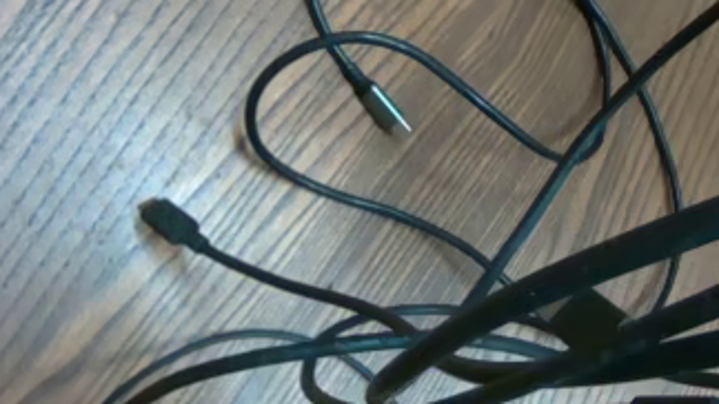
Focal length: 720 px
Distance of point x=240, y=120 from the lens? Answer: 333 mm
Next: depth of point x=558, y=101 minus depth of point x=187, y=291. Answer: 71 mm
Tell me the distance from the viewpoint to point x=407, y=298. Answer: 348 mm
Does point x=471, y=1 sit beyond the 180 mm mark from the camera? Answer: Yes
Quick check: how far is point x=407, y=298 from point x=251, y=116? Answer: 112 mm
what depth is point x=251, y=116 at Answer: 332 mm
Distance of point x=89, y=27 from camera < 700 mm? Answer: Yes
